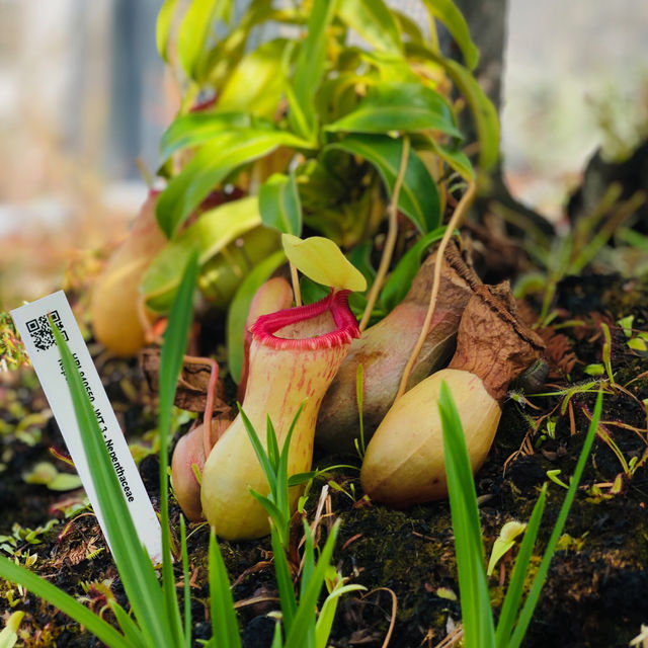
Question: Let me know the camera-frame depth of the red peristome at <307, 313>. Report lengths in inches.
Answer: I'd say 19.1 in.

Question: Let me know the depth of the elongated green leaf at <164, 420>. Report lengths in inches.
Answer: I'd say 14.4 in.

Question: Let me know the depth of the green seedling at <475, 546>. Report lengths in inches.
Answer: I'd say 14.9 in.

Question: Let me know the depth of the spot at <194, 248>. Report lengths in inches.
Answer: I'd say 25.4 in.

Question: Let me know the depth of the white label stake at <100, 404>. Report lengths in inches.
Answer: I'd say 18.2 in.

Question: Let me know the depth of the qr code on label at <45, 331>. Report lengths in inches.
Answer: I'd say 17.6 in.

